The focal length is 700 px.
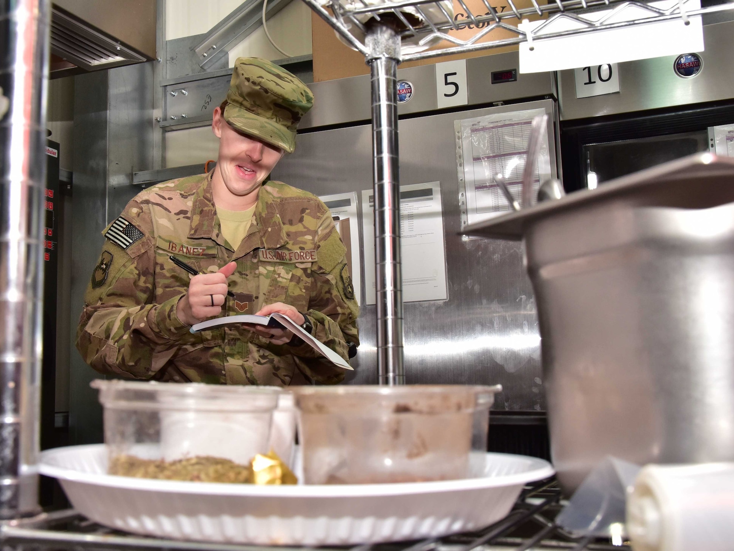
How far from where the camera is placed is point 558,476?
501 millimetres

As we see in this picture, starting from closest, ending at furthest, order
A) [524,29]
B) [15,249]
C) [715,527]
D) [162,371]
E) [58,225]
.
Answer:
[715,527], [15,249], [524,29], [162,371], [58,225]

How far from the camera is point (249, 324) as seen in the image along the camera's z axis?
4.62ft

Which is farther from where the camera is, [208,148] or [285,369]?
[208,148]

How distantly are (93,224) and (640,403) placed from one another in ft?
8.09

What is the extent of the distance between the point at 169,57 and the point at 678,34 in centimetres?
244

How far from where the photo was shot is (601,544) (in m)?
0.43

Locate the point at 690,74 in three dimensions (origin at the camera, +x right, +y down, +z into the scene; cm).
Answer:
(87, -54, 188)

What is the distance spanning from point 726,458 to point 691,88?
172cm

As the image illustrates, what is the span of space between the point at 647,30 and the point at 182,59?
236cm

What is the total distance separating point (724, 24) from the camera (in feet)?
6.01

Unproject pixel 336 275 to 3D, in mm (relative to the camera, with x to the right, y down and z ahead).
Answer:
(-79, -1, 1792)

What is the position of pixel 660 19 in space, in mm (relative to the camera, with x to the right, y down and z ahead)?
(319, -277, 757)

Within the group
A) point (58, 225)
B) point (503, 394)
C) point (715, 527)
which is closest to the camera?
point (715, 527)

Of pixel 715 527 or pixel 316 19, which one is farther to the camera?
pixel 316 19

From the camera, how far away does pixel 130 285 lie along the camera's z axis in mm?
1543

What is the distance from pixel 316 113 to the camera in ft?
7.18

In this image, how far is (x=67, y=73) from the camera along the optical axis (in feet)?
6.51

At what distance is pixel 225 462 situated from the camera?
46 cm

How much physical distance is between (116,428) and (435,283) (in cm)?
163

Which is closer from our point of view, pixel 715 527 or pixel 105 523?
pixel 715 527

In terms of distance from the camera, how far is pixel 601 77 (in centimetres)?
195

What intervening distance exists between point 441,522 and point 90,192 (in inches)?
96.4
